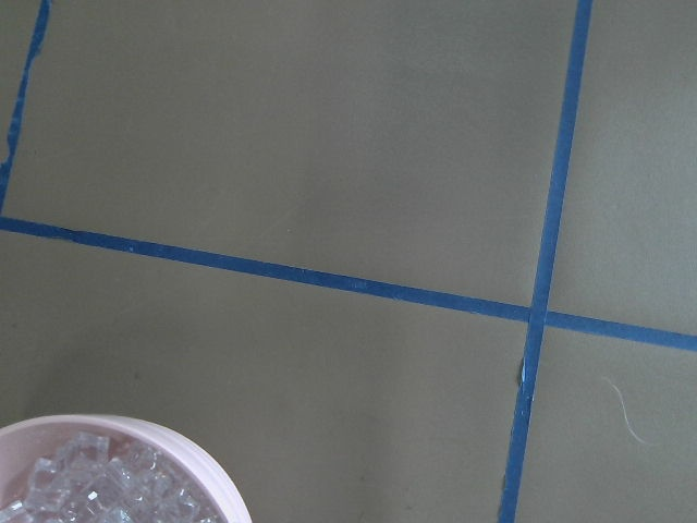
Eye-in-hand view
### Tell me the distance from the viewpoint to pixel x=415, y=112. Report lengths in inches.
14.1

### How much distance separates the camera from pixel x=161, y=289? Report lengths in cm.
36.3

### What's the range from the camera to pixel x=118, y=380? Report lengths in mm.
359

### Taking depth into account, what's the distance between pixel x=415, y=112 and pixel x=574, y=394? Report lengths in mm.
220

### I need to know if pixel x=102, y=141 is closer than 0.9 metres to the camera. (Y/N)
Y.

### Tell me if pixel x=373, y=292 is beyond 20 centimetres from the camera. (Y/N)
Y.

